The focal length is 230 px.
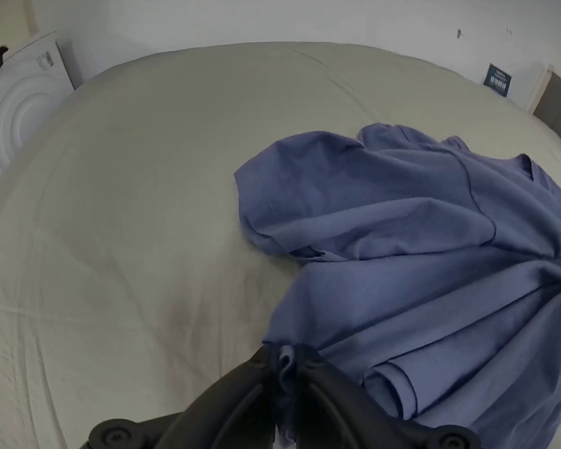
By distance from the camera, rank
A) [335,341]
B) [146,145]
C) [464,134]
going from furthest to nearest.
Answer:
1. [464,134]
2. [146,145]
3. [335,341]

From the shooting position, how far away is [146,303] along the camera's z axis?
0.123 m

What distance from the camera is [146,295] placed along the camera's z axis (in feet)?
0.414

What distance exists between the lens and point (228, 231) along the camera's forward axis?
0.153 m

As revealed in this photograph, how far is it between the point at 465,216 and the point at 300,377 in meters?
0.146

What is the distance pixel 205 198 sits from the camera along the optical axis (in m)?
0.171

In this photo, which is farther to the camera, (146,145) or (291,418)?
(146,145)

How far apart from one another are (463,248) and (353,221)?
0.086 meters

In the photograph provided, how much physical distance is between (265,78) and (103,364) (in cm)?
40.0

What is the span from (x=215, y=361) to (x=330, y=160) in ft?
0.497

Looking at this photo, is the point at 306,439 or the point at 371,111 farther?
the point at 371,111

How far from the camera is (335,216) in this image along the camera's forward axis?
13.4cm

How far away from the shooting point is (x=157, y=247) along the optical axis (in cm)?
14.6

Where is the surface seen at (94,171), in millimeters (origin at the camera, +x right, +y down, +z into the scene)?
(-211, -67, 206)

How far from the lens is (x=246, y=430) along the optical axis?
0.055m

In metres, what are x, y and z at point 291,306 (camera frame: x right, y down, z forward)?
(0.006, 0.043, 0.116)

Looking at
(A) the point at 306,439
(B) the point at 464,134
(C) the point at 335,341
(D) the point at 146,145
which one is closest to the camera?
(A) the point at 306,439

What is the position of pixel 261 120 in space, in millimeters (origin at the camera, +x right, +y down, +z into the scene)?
(-21, -114, 238)

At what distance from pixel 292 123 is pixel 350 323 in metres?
0.205

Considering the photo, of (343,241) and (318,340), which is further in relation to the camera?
(343,241)

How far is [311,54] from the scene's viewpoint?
455mm

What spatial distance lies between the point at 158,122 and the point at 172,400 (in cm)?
29.5

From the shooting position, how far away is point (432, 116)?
27.6cm
